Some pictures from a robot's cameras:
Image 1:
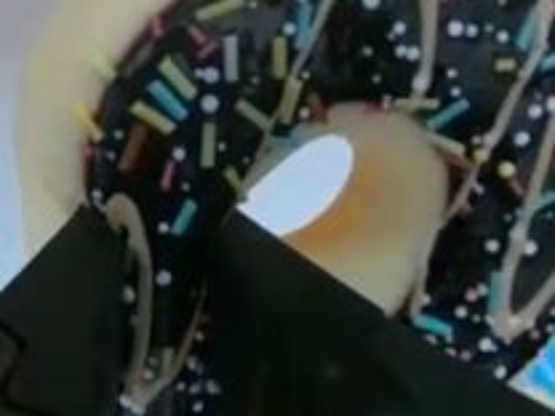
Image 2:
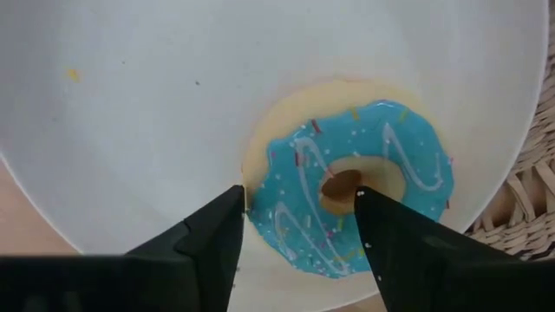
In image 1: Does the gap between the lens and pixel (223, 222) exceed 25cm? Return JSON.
{"value": false}
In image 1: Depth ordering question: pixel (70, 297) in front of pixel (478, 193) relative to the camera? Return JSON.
{"value": true}
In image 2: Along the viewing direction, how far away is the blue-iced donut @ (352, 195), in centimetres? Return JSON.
{"value_cm": 10.8}
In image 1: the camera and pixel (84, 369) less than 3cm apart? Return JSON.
{"value": false}
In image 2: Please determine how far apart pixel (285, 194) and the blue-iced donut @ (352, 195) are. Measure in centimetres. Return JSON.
{"value_cm": 2.8}
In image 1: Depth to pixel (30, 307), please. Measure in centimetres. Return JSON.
{"value_cm": 7.3}
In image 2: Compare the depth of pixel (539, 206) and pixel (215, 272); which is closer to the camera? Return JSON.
{"value": "pixel (215, 272)"}
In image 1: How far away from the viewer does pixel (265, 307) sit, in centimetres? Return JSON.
{"value_cm": 8.0}
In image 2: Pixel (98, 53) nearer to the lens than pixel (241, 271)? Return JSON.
{"value": true}
